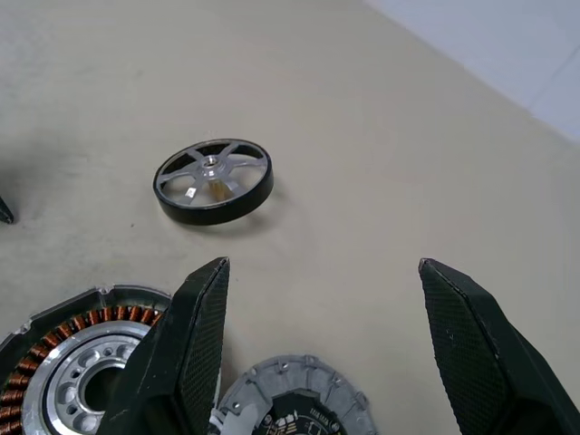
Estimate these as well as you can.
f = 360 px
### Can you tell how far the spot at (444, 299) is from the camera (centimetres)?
~8.8 centimetres.

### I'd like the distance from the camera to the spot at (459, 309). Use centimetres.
~8.0 centimetres.

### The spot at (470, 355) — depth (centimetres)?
~7.4 centimetres.

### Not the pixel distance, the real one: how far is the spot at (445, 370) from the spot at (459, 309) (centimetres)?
~1.8 centimetres.

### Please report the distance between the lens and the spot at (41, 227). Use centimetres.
~20.4 centimetres.

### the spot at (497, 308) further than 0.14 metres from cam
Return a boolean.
False

